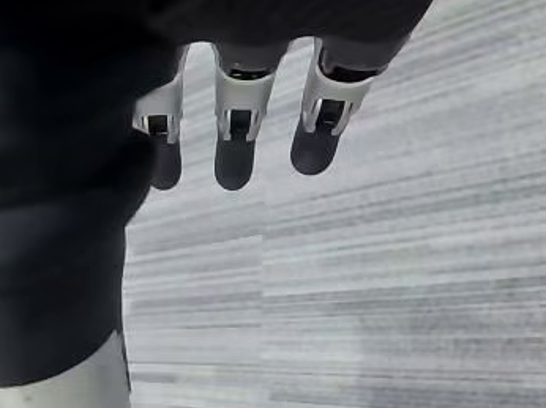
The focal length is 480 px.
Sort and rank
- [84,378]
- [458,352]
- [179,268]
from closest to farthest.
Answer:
[84,378] < [458,352] < [179,268]

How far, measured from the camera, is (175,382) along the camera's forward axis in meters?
0.787

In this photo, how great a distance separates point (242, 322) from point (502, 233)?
369 mm

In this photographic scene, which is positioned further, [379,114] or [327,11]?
[379,114]

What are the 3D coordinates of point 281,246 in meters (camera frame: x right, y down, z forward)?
(0.012, 0.067, 0.763)

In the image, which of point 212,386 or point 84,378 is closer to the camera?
point 84,378

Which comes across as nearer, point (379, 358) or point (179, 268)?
point (379, 358)

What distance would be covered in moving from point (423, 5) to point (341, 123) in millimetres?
75

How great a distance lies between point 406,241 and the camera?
2.232 ft

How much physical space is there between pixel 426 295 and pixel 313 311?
0.494ft

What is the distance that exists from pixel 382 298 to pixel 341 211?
139 mm

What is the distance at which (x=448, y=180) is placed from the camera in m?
0.682

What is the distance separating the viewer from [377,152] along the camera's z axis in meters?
0.738

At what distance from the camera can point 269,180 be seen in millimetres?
812

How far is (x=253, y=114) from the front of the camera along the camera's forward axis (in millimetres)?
155

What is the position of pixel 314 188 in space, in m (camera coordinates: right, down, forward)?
(0.060, -0.022, 0.764)

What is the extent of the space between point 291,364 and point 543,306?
0.312m

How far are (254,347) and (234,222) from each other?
0.704 feet

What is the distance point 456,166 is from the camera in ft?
2.244

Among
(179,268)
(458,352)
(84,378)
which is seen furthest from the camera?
(179,268)

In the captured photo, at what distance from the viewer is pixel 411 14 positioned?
86 millimetres

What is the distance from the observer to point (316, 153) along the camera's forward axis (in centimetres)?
18.0

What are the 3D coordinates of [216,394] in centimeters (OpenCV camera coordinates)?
(-8.7, 30.9, 74.2)
